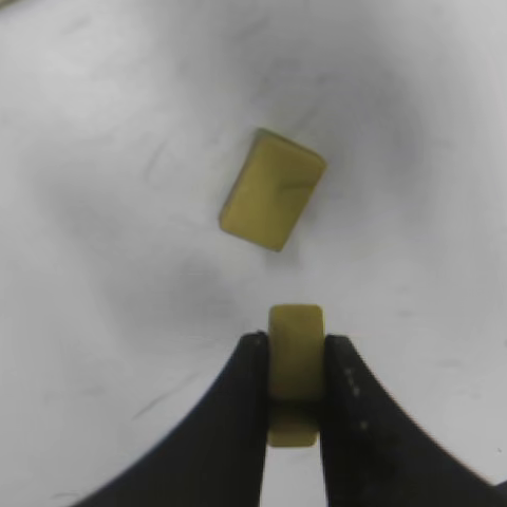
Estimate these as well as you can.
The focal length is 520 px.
The small yellow block at [273, 190] is how far from the camera? Give it in mm. No need to be exact.
Answer:
Somewhere near 149 mm.
Check the length of the small yellow block at [273, 190]. Give it in mm. No need to be exact.
Answer:
Around 31 mm, longest side.
Any idea how wide the small yellow block at [273, 190] is? Give it in mm. No need to be exact.
Answer:
I'd estimate 21 mm.
